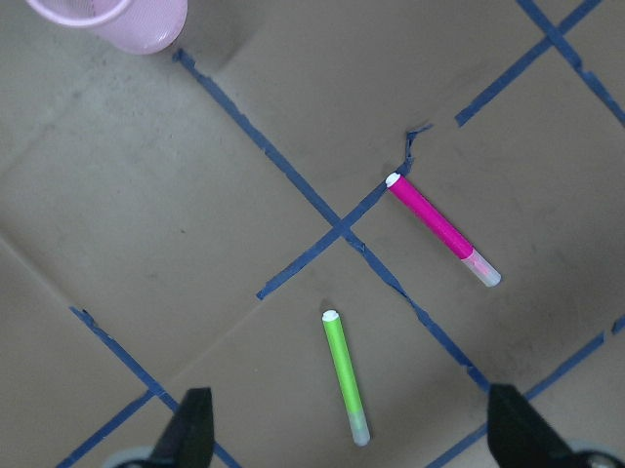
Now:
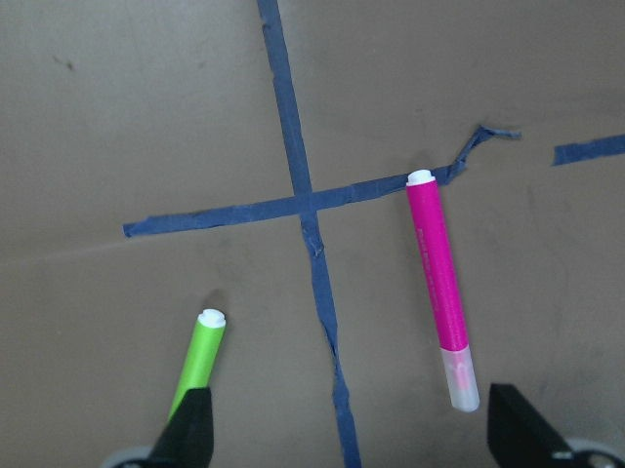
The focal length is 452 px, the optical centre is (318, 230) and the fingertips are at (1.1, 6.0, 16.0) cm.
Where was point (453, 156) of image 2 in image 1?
[403, 156]
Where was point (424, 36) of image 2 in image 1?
[349, 106]
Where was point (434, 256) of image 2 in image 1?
[425, 214]
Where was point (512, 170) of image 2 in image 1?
[439, 143]
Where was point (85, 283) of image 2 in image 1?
[254, 336]
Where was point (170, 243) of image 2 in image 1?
[285, 289]
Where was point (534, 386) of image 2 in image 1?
[527, 249]
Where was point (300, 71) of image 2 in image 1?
[297, 163]
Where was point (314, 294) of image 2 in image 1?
[375, 272]
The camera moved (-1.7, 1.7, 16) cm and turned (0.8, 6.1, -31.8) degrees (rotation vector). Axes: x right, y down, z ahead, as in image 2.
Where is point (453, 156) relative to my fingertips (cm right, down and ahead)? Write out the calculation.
Match in image 1: (403, 156)
Lens distortion: small
Without the rotation = (403, 156) rotated by (-0.8, -6.1, 31.8) degrees = (380, 205)
Parallax in x = 380 − 453 = -73 px
Pixels from centre = 380 − 318 = 62 px
Depth = (focal length × move right − pixels from centre × move ahead) / parallax = (452 × (-1.7) − 62 × 16) / (-73) = (-768.4 − 992) / (-73) = -1760.4 / (-73) = 24.1 cm
Right of the camera = (x − centre x) × depth / focal length = (453 − 318) × 24.1 / 452 = 7.2 cm
Down from the camera = (y − centre y) × depth / focal length = (156 − 230) × 24.1 / 452 = -3.9 cm
From the fingertips = (right, down, depth) − fingertips = (7.2, -3.9, 24.1) − (1.1, 6.0, 16.0) = (6.1, -9.9, 8.1) cm
Is that point where the fingertips would close? no
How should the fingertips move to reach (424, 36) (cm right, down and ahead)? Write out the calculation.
Match in image 1: (349, 106)
Lens distortion: small
Without the rotation = (349, 106) rotated by (-0.8, -6.1, 31.8) degrees = (361, 135)
Parallax in y = 135 − 36 = 99 px
Pixels from centre = 135 − 230 = -95 px
Depth = (focal length × move down − pixels from centre × move ahead) / parallax = (452 × 1.7 − (-95) × 16) / 99 = (768.4 − (-1520)) / 99 = 2288.4 / 99 = 23.1 cm
Right of the camera = (x − centre x) × depth / focal length = (424 − 318) × 23.1 / 452 = 5.4 cm
Down from the camera = (y − centre y) × depth / focal length = (36 − 230) × 23.1 / 452 = -9.9 cm
From the fingertips = (right, down, depth) − fingertips = (5.4, -9.9, 23.1) − (1.1, 6.0, 16.0) = (4.3, -15.9, 7.1) cm
Is that point where the fingertips would close? no
